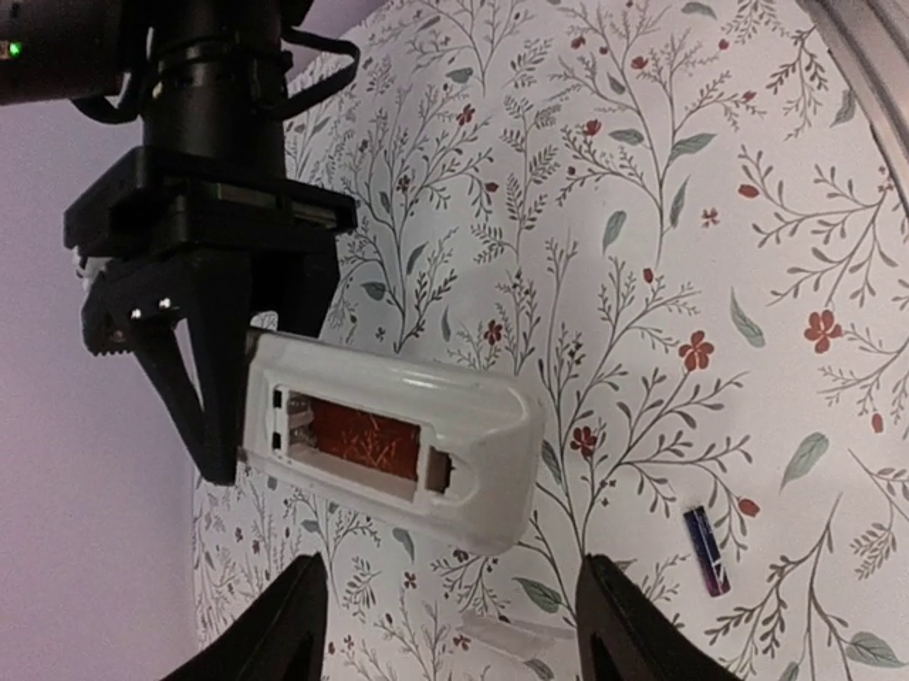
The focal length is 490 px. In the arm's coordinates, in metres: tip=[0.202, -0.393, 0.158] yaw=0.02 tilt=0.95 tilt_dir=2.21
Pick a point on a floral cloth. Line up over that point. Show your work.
Floral cloth: at (629, 205)
Going straight down, the gripper lands at: (654, 515)
Error right in the image ≈ 0.004 m
Error up in the image ≈ 0.165 m
Image right, in the arm's axes = (cos(yaw), sin(yaw)) = (cos(0.02), sin(0.02)) = (1.000, 0.020)
Image up, in the arm's axes = (-sin(yaw), cos(yaw)) = (-0.020, 1.000)
Move = error right × image right + error up × image up = 0.004 × (1.000, 0.020) + 0.165 × (-0.020, 1.000) = (0.001, 0.165) m
Goal = tip + move = (0.202, -0.393) + (0.001, 0.165) = (0.203, -0.228) m
Length of the move = √(0.001² + 0.165²) = 0.165 m
Already lined up (within 0.02 m)? 0.165 ≥ 0.02, so no
